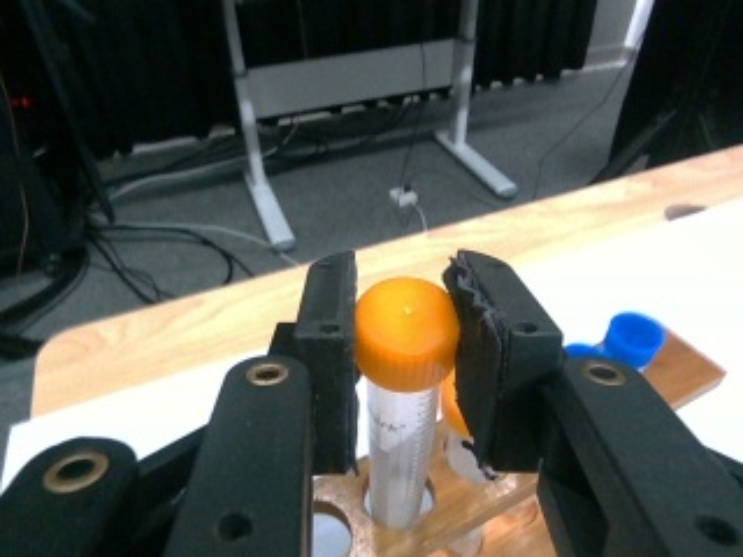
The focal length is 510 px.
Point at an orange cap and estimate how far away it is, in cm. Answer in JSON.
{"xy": [407, 328], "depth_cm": 8.9}
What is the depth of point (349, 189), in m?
1.675
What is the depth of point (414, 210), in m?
1.554
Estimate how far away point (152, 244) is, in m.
1.482
